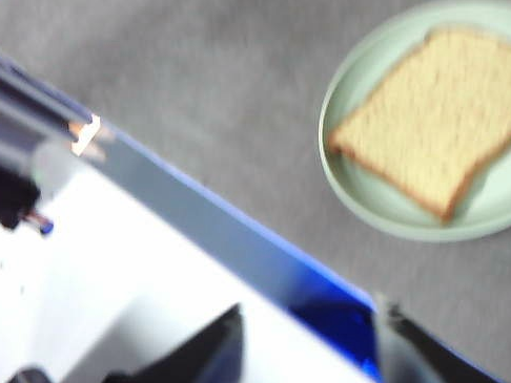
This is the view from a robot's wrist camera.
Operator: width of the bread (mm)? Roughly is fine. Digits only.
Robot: 135
